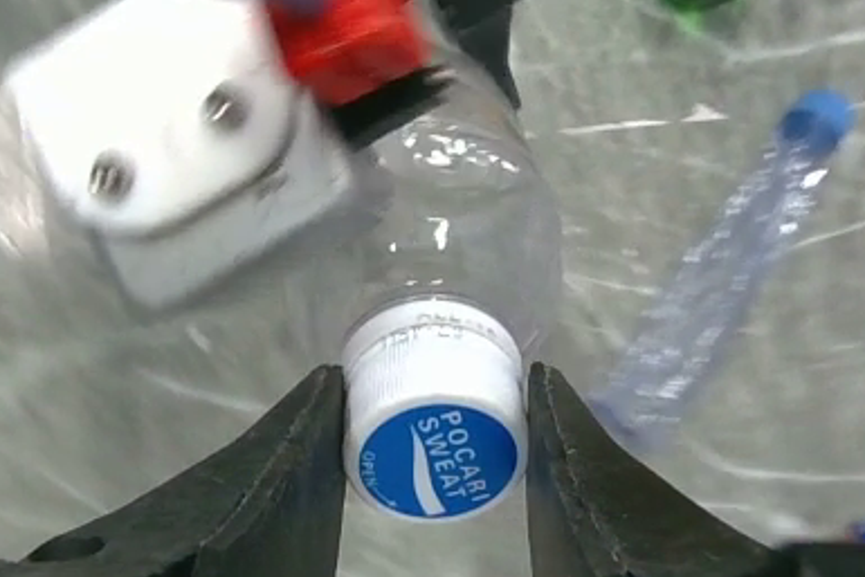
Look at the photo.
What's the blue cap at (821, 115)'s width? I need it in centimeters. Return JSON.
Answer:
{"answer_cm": 3.2}
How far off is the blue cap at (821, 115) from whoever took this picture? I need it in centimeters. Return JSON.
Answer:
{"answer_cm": 47.5}
